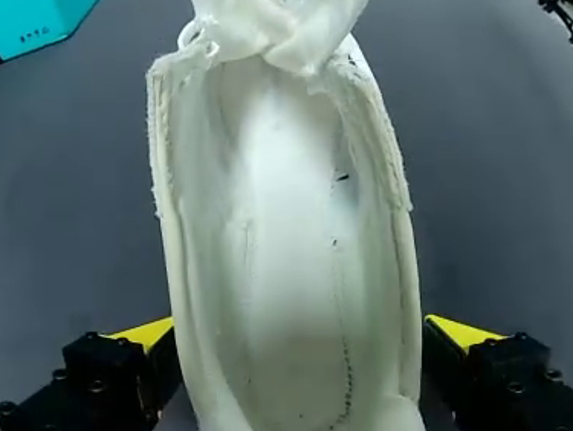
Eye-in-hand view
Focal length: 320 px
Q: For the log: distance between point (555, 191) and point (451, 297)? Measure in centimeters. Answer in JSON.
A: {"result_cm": 13.9}
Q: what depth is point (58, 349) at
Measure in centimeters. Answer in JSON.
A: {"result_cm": 15.2}
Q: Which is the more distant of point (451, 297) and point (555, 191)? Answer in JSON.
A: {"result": "point (555, 191)"}
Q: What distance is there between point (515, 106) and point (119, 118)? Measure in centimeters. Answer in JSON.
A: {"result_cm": 33.7}
